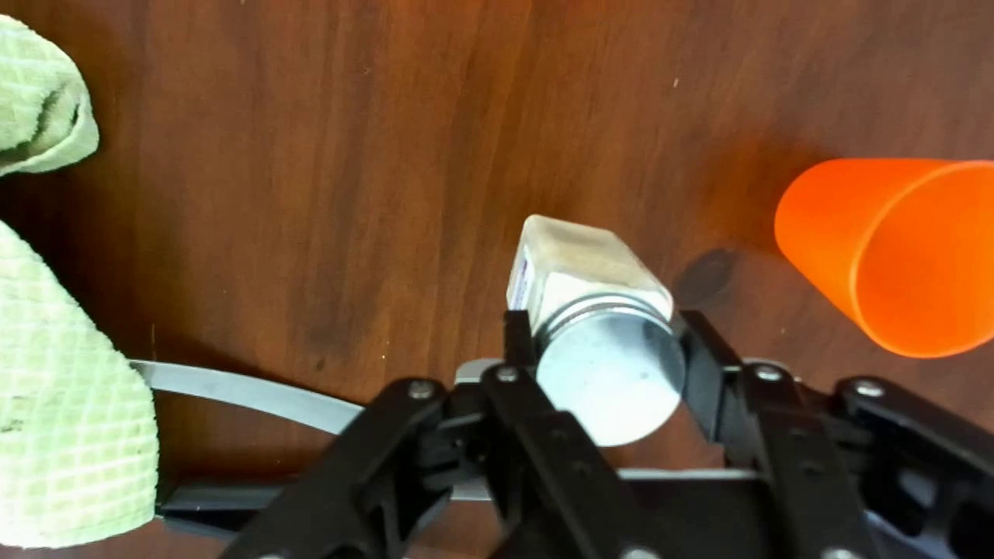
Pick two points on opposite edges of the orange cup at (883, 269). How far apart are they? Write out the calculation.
Actual span ~ 7.7 cm
Opposite edges: (883, 158), (883, 348)
Apparent span = 348 - 158 = 190 px
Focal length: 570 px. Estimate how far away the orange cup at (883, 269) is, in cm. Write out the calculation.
Distance from the camera = focal length * actual span / apparent span = 570 * 7.7 / 190 = 23.1 cm
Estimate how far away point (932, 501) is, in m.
0.104
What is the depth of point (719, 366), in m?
0.134
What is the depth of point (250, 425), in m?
0.326
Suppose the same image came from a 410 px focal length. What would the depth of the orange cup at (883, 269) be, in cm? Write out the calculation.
Distance from the camera = focal length * actual span / apparent span = 410 * 7.7 / 190 = 16.6 cm
